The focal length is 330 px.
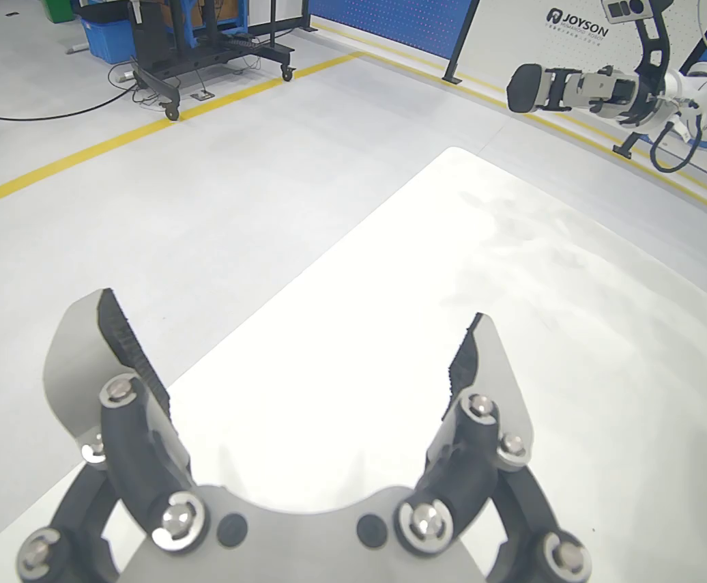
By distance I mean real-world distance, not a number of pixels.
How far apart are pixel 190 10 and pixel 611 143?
3146 mm

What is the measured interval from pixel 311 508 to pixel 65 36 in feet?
12.571

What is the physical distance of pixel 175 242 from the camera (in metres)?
1.181

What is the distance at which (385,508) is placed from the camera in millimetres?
63

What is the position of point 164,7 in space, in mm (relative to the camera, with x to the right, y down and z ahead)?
(-1134, -1745, 1797)

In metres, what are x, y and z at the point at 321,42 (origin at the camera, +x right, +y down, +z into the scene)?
(-0.283, -2.301, 2.985)

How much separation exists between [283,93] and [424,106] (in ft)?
3.308

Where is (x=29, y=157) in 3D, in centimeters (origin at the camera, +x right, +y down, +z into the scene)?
(-154.4, -65.4, 131.2)

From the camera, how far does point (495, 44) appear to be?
2.585 meters

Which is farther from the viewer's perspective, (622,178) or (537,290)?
(622,178)

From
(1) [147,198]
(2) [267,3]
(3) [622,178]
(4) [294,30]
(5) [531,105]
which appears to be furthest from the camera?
(4) [294,30]

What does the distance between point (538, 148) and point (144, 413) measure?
9.326 feet

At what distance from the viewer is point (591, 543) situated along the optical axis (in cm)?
31.4

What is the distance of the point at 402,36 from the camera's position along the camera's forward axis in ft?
9.340

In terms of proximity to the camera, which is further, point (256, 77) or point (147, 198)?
point (256, 77)

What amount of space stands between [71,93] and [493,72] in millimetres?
3031

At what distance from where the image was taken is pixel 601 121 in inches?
101.84

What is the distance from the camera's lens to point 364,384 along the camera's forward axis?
0.351 m

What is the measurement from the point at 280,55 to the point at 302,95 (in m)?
0.346

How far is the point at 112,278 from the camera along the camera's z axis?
1.024m

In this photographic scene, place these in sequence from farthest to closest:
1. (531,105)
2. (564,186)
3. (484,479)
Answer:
(564,186) → (531,105) → (484,479)

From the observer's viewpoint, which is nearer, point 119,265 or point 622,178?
point 119,265

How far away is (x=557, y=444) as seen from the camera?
371 millimetres
